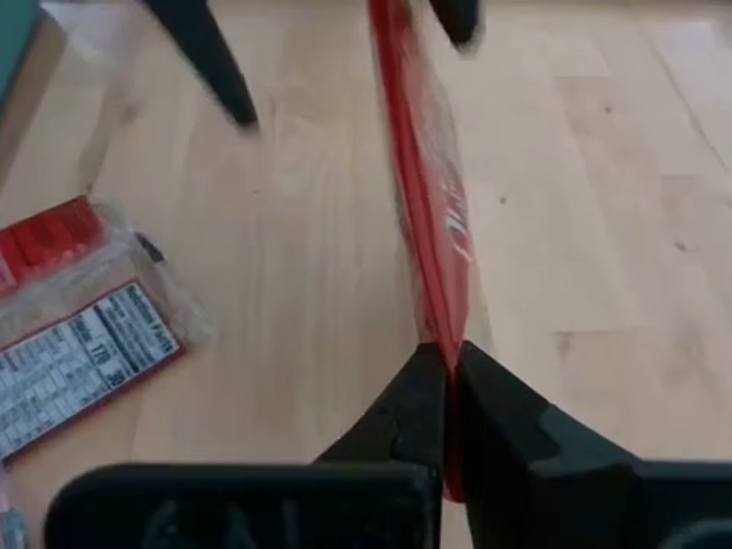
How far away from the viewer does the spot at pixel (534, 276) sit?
24.5 centimetres.

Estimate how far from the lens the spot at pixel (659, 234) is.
26.2 centimetres.

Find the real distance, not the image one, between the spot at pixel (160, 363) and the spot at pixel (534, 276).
17.8 centimetres.

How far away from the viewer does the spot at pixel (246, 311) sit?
23.1 centimetres.

